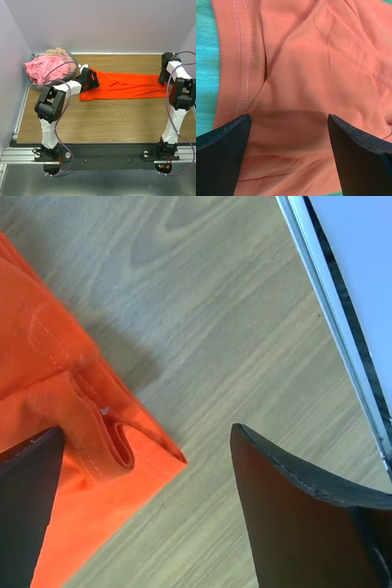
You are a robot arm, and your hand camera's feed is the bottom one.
**Which side of the fingers is the metal rail seen at [344, 327] on, and how far over? (Unit: centimetres) Use a full sentence.**
The sideways correction needed to align the end effector with the metal rail seen at [344, 327] is 13.8 cm right.

**What advance is still needed to bring the fingertips level with the metal rail seen at [344, 327]? (Unit: centimetres) Use a full sentence.**
In the gripper's forward direction, the gap from the tips to the metal rail seen at [344, 327] measures 10.4 cm.

